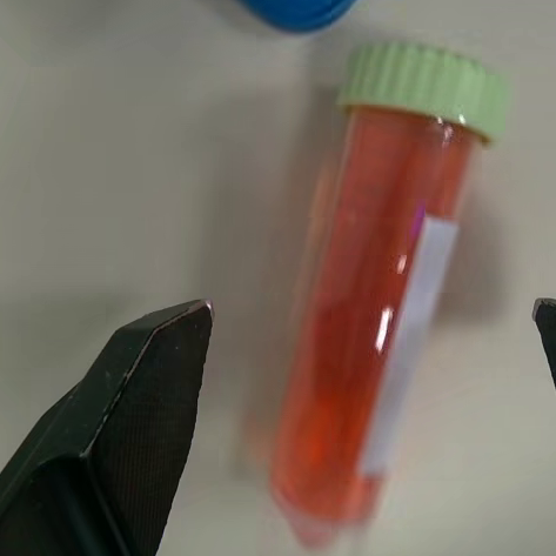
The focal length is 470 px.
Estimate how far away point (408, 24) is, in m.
0.11
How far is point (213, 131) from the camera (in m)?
0.12
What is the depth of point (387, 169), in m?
0.10
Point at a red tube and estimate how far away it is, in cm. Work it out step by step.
Position in the image: (373, 333)
Edges: (339, 526), (434, 46)
Apparent size = sqrt((434 - 339)**2 + (526 - 46)**2) = 489 px
True size ~ 11.0 cm
Depth = focal length * true size / apparent size = 470 * 11.0 / 489 = 10.6 cm
